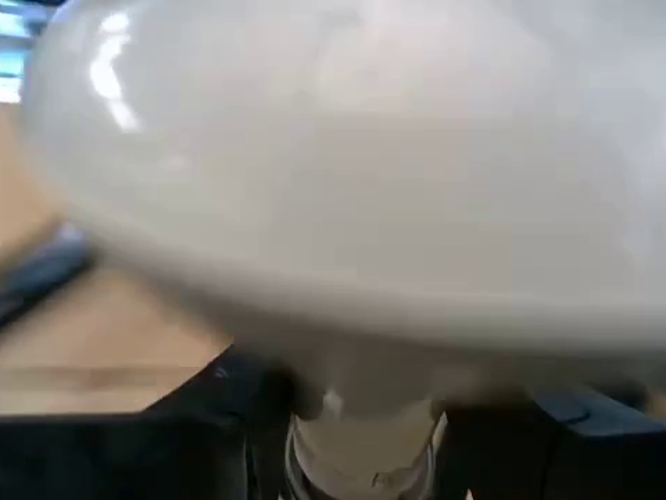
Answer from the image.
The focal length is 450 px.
range to pixel (61, 381): 45.6 centimetres
far object pixel (42, 468) vs pixel (124, 396): pixel (124, 396)
nearer item, pixel (153, 388) vs pixel (114, 325): pixel (153, 388)
pixel (222, 438) depth value: 4.9 centimetres
pixel (97, 389) z distance from camera: 45.1 centimetres
